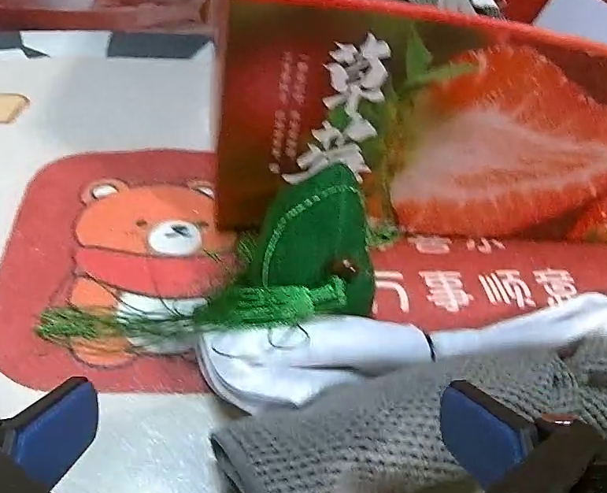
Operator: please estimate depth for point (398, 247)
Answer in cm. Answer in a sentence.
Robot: Seen from the camera, point (398, 247) lies at a depth of 30.5 cm.
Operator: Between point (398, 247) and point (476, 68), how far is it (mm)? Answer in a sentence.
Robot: A straight line from point (476, 68) to point (398, 247) would be 102 mm long.
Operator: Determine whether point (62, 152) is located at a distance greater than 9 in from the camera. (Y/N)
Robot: Y
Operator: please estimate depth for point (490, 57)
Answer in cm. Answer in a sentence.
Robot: Measured from the camera, point (490, 57) is 24.6 cm away.
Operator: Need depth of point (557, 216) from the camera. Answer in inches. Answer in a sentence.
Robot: In camera coordinates, point (557, 216) has a depth of 12.4 in.
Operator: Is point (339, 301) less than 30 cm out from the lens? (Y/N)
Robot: Y
